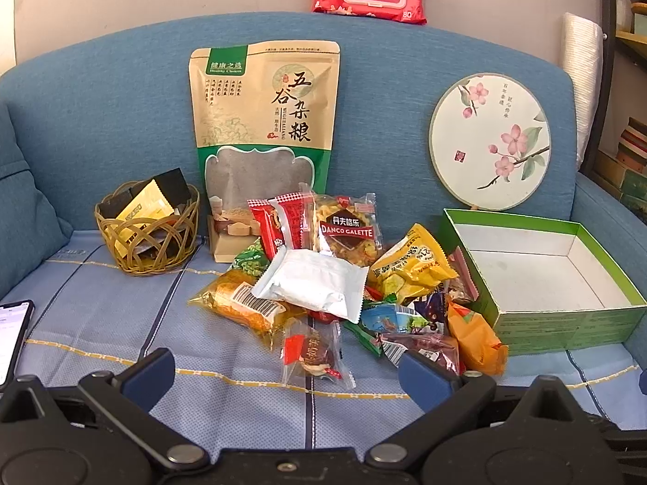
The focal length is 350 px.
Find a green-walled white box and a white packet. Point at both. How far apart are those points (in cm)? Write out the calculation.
Green-walled white box: at (553, 291), depth ≈ 38.8 cm
White packet: at (306, 278), depth ≈ 30.8 cm
Gap in the image plane ≈ 36.8 cm
Depth gap = 38.8 - 30.8 = 8.0 cm
Total distance = sqrt(gap in the image plane^2 + depth gap^2) = sqrt(36.8^2 + 8.0^2) = 37.7 cm
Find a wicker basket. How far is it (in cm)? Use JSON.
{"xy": [180, 228], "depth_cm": 40.2}
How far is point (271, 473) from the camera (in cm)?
5.6
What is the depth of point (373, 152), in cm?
43.3
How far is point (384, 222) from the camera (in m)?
0.47
